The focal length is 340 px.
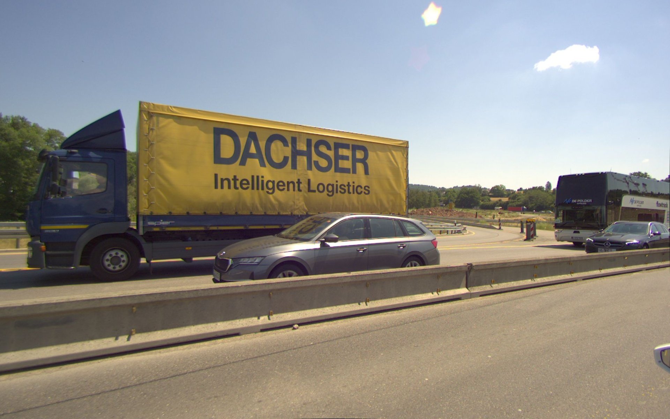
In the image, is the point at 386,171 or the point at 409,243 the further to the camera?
the point at 386,171

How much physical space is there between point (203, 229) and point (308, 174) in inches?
116

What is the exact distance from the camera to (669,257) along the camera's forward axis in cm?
1197

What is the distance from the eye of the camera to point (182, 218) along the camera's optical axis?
7.50 metres

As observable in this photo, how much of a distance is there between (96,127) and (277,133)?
374cm

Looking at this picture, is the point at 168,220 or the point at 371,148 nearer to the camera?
the point at 168,220

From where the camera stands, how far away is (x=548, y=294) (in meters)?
6.65

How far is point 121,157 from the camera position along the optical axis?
23.2 feet

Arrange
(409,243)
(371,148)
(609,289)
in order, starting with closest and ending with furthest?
(409,243) → (609,289) → (371,148)

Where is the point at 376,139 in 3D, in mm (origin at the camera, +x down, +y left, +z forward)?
(-2050, -1139, 10182)

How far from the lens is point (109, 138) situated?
22.9 feet

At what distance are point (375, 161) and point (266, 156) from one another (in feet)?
11.0

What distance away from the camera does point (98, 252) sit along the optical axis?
6.82 metres

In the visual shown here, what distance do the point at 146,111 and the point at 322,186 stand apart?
4.33 metres

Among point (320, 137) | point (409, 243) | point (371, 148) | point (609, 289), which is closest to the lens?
point (409, 243)

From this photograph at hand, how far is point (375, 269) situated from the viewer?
518cm

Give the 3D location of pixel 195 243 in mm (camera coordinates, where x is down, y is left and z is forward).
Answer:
(680, 3189, 7719)

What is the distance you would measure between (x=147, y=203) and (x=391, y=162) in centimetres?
668

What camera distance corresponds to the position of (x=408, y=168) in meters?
10.9

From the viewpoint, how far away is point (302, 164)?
8.94 metres

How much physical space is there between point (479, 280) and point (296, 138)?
5385 mm

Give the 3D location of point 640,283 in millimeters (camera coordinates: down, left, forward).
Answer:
(1555, -6841, 7756)

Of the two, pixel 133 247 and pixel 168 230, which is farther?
pixel 168 230
